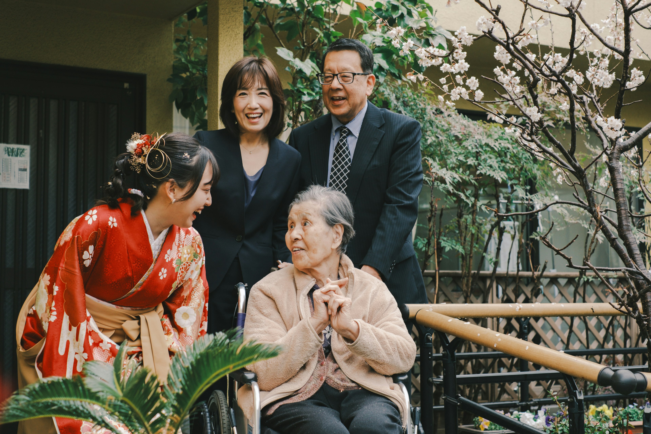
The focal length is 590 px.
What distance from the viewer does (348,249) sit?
2613mm

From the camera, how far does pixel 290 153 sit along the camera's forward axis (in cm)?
270

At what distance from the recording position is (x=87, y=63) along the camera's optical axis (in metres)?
4.18

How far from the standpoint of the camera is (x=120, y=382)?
118 centimetres

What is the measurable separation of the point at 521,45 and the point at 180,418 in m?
2.10

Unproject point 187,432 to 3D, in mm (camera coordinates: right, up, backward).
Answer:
(-456, -712, -1960)

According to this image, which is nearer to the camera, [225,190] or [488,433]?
[225,190]

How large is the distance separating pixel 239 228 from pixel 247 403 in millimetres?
779

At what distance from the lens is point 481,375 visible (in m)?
2.35

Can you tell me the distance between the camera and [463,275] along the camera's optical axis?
4.72 metres

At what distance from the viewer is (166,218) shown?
2.12 metres

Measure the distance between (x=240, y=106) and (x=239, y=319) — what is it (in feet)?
3.02

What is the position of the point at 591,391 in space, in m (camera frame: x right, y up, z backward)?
(2.20, -1.45, -4.93)

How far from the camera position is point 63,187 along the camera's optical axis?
4184mm

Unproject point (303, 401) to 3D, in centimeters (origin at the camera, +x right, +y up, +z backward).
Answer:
(-7, -63, -204)

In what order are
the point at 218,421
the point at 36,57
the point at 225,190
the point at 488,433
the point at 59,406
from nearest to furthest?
the point at 59,406 < the point at 218,421 < the point at 225,190 < the point at 488,433 < the point at 36,57

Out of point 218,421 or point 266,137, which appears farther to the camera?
point 266,137

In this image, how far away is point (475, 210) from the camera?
4.62 meters

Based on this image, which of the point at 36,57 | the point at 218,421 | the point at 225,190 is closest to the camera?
the point at 218,421

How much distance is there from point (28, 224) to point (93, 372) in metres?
3.35

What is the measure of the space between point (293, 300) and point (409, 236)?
72 cm

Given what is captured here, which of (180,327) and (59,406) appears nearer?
(59,406)

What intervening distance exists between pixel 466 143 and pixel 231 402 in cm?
278
